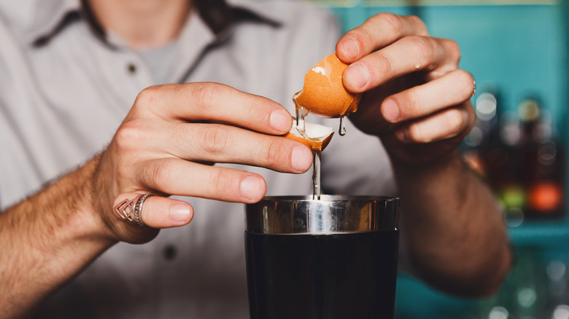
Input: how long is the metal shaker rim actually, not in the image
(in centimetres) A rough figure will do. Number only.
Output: 9
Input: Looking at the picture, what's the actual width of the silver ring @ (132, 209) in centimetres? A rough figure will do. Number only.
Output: 2
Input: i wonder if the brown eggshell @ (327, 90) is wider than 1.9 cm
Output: yes
